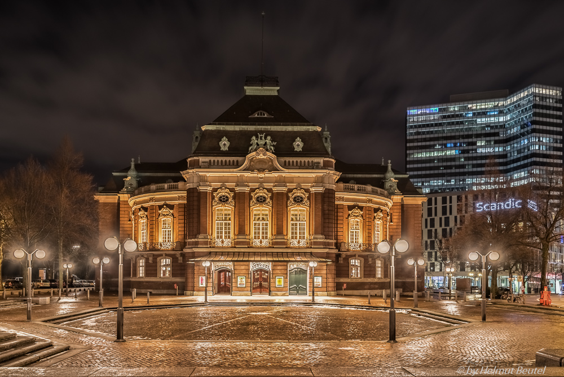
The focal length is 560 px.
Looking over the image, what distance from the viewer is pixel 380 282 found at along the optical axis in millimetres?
56219

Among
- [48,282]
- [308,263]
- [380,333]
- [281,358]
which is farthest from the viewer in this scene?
[48,282]

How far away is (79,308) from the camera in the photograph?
3494 centimetres

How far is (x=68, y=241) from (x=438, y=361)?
52705 millimetres

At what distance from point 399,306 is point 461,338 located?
17.7 m

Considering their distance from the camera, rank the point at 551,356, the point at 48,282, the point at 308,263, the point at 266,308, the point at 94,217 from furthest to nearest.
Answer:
the point at 48,282 > the point at 94,217 > the point at 308,263 > the point at 266,308 > the point at 551,356

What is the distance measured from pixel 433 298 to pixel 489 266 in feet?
31.2

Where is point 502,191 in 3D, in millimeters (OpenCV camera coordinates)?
(19777, 279, 49844)

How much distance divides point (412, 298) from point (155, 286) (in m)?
24.8

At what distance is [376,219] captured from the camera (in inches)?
2271

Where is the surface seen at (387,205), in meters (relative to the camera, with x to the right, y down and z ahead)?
(11.42, 1.81, 60.25)

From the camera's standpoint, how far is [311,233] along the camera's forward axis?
167ft

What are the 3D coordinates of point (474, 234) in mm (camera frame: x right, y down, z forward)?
(18933, 4518, 54562)

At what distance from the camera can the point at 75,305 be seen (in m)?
38.0

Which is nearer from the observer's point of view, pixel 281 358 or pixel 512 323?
pixel 281 358

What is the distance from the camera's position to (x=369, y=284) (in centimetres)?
5528

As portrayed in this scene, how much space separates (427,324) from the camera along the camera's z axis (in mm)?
27281

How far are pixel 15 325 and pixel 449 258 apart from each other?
6216cm

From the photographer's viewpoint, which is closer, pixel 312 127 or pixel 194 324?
pixel 194 324

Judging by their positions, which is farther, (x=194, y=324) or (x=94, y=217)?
(x=94, y=217)

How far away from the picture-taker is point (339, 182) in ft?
189

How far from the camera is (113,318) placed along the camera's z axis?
29719mm

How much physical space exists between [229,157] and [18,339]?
34.0 m
